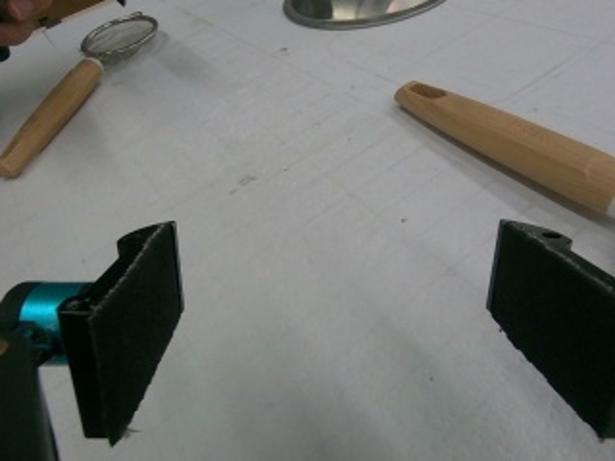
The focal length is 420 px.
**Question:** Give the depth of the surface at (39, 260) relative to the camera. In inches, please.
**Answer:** Depth: 7.8 inches.

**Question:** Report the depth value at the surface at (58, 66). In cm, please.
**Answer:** Depth: 37.8 centimetres.

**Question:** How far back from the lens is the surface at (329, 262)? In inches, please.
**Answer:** I'd say 6.8 inches.

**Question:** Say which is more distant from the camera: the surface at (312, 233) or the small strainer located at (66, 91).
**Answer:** The small strainer located at (66, 91) is deeper.

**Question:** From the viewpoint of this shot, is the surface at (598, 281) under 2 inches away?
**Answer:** no

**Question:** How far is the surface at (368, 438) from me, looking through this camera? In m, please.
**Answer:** Its depth is about 0.125 metres.

